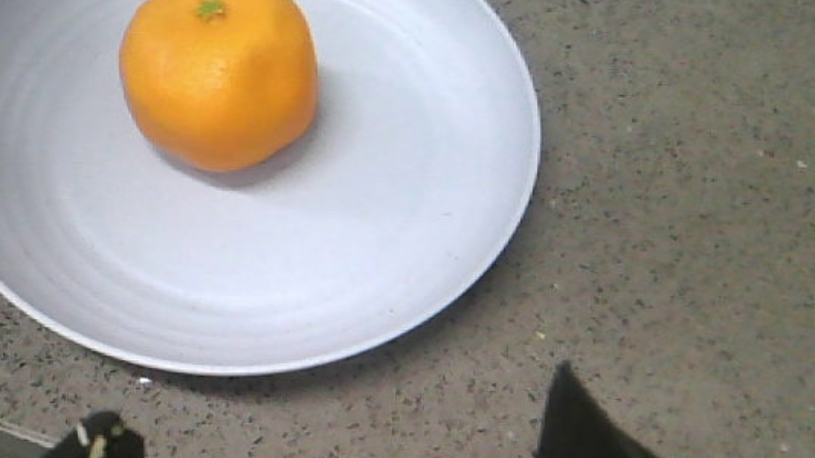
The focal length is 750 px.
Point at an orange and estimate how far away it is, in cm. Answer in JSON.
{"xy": [215, 51], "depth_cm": 26.1}
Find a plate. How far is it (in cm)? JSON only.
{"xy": [301, 260], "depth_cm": 28.6}
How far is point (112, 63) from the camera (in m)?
0.329
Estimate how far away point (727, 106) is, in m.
0.338
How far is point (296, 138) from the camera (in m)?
0.297
